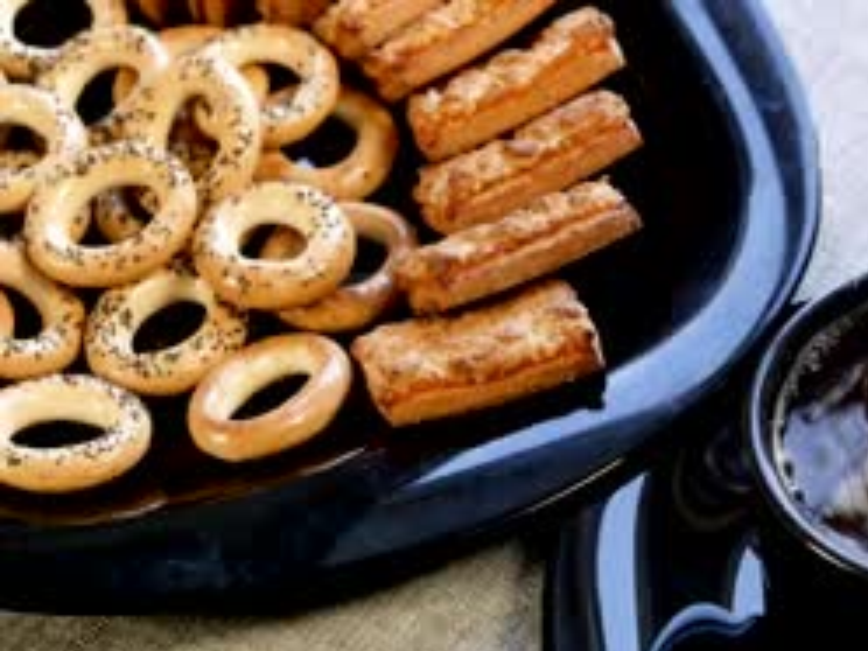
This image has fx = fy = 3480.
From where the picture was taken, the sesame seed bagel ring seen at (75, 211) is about twenty-nine inches away.
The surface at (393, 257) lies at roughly twenty-nine inches from the camera.
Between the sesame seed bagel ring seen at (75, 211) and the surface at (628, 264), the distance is five inches.
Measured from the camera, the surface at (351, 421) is twenty-eight inches away.
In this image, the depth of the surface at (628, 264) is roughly twenty-nine inches.
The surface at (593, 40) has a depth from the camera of thirty inches.
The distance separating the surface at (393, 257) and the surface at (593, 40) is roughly three inches.
